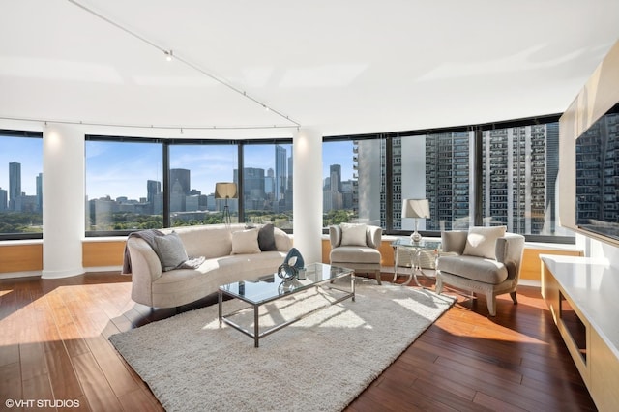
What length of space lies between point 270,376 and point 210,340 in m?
0.80

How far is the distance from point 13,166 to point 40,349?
176 inches

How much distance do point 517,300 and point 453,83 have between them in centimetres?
273

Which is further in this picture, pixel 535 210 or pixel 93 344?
pixel 535 210

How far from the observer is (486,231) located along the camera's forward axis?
395 centimetres

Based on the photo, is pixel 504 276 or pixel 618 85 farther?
pixel 504 276

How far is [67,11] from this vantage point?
6.57 ft

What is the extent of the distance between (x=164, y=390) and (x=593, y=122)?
144 inches

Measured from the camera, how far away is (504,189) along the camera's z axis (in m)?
4.84

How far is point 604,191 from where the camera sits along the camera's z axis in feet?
6.89

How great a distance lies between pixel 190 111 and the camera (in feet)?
13.8

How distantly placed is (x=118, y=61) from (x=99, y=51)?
0.18 m

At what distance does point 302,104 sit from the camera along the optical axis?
13.0ft

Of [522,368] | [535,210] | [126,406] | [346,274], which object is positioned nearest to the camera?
[126,406]

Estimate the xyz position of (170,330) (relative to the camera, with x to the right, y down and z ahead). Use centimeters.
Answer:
(-132, 118, 286)

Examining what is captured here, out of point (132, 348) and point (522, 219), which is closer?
point (132, 348)

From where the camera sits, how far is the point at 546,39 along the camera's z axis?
2328 millimetres

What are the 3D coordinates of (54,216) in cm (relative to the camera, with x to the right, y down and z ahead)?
(-411, 16, 485)

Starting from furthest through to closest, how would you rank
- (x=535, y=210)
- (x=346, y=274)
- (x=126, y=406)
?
1. (x=535, y=210)
2. (x=346, y=274)
3. (x=126, y=406)

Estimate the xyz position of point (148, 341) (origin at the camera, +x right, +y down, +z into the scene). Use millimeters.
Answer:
(-1410, 1190, 2633)

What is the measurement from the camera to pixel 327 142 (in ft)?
19.6

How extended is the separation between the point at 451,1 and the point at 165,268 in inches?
139

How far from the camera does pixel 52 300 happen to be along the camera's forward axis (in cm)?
379
